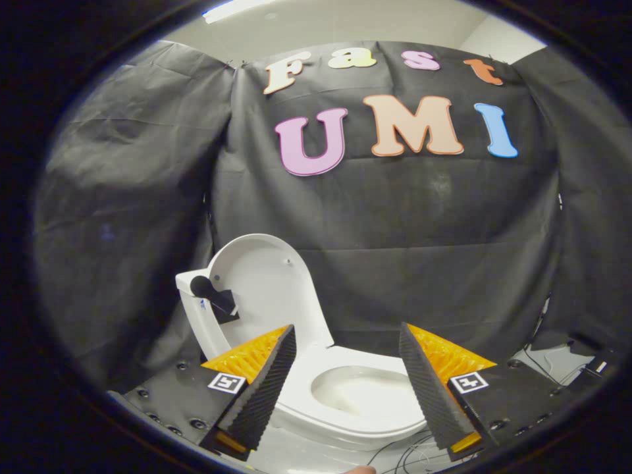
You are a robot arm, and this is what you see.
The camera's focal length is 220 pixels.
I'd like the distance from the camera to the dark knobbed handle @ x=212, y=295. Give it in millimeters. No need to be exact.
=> 349 mm
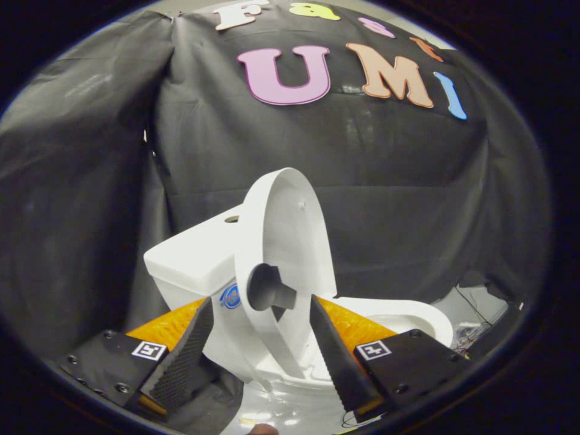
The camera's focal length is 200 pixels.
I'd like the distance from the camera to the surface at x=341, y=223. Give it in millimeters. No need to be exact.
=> 647 mm
